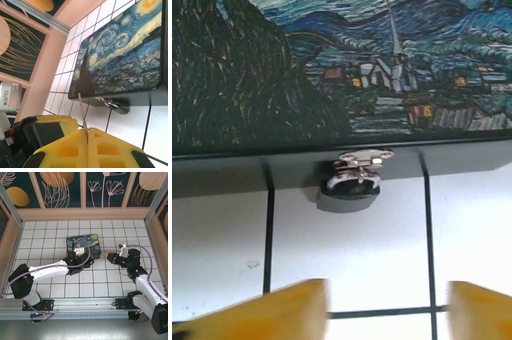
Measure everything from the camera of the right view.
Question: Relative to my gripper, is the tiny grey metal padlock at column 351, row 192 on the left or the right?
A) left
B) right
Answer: A

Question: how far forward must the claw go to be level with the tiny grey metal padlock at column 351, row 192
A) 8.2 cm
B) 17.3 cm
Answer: A

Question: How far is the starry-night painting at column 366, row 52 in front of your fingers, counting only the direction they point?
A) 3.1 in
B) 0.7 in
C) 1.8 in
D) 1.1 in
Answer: A

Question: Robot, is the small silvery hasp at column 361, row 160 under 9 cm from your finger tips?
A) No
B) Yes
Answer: B

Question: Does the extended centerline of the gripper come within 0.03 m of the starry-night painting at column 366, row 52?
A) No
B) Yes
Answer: A

